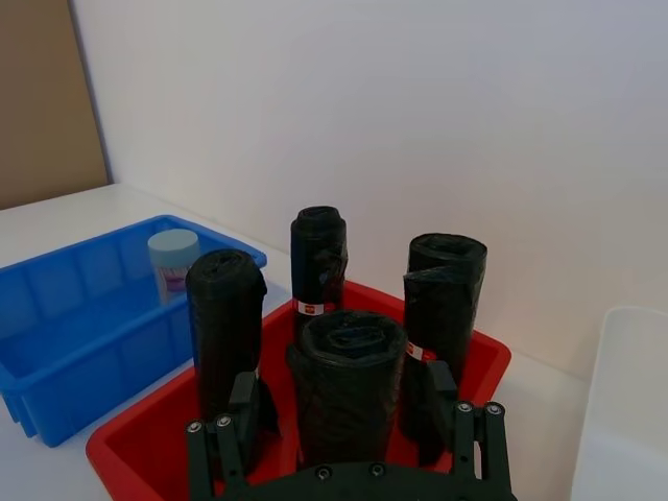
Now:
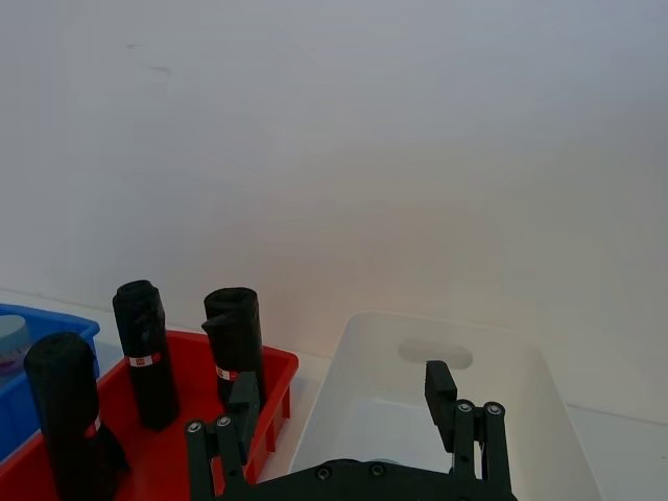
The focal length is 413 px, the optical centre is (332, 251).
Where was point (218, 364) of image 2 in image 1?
[409, 337]
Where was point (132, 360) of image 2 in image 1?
[300, 305]
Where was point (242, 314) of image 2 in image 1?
[464, 273]
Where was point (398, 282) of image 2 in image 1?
out of view
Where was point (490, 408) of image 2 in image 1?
on the gripper
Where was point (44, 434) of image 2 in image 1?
[196, 367]
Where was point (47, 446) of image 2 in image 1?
[198, 381]
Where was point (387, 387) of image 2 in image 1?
[640, 428]
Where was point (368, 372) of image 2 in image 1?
[613, 397]
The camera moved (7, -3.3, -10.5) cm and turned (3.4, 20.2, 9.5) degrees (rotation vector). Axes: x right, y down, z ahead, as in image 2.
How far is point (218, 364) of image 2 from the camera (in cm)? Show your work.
Match in image 1: (409, 337)
Lens distortion: small
With the camera's turn undone = (409, 337) rotated by (-3.4, -20.2, -9.5) degrees = (278, 360)
Shift in x = 278 − 218 = 60 px
Pixels from centre = 278 − 332 = -54 px
Depth = (focal length × move right − pixels from centre × move ahead) ÷ shift = (413 × 7 − (-54) × (-10.5)) ÷ 60 = (2891 − 567) ÷ 60 = 2324 ÷ 60 = 38.7 cm
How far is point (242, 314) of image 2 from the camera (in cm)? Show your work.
Match in image 1: (464, 273)
Lens distortion: small
With the camera's turn undone = (464, 273) rotated by (-3.4, -20.2, -9.5) degrees = (319, 287)
Shift in x = 319 − 242 = 77 px
Pixels from centre = 319 − 332 = -13 px
Depth = (focal length × move right − pixels from centre × move ahead) ÷ shift = (413 × 7 − (-13) × (-10.5)) ÷ 77 = (2891 − 136.5) ÷ 77 = 2754.5 ÷ 77 = 35.8 cm
